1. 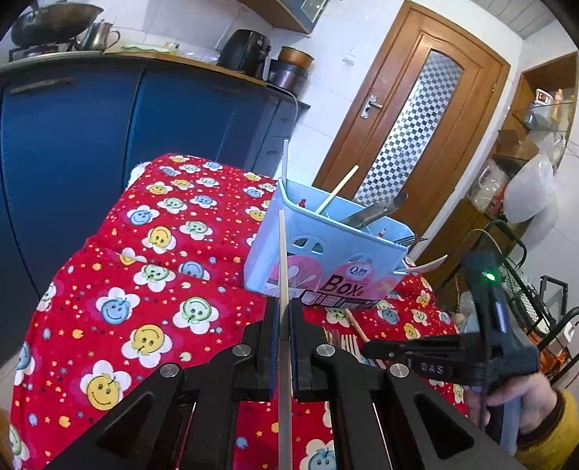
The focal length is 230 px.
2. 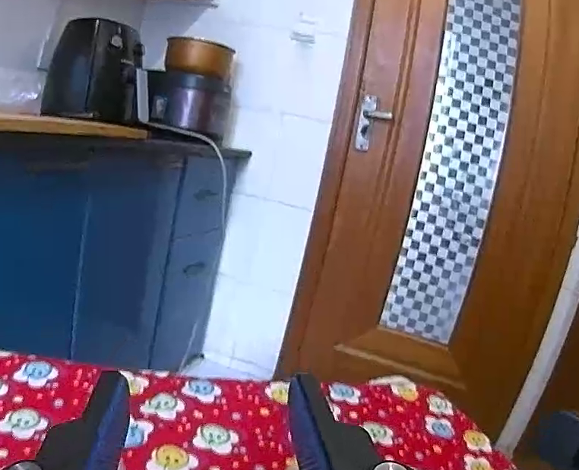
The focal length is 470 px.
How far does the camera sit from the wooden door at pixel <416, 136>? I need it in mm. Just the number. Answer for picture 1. 1274
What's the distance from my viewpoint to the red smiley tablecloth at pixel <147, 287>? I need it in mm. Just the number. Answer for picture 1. 184
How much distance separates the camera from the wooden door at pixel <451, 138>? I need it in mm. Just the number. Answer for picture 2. 1422
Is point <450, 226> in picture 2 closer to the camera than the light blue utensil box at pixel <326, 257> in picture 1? No.
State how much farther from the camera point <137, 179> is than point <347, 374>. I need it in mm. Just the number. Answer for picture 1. 249
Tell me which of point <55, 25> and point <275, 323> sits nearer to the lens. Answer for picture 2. point <55, 25>
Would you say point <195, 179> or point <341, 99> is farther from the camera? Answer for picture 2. point <341, 99>
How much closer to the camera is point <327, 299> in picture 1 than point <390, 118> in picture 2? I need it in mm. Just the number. 1193
